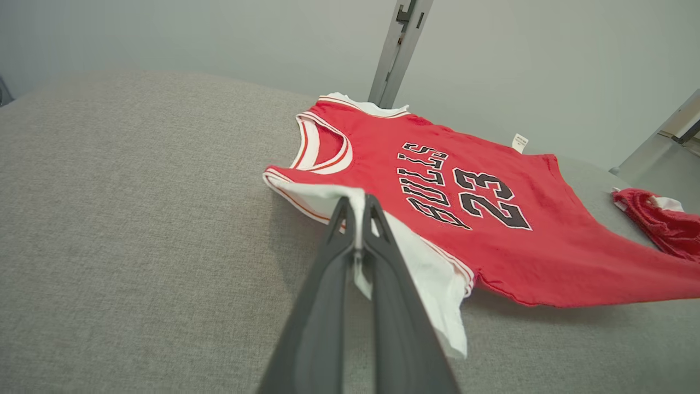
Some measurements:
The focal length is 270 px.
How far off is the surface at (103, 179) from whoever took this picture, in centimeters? 22.2
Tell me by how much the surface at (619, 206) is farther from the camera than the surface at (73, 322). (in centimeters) 26.8
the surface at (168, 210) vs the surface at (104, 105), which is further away surface at (104, 105)
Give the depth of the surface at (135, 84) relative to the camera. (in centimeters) 34.5
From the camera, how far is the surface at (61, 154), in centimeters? 23.1
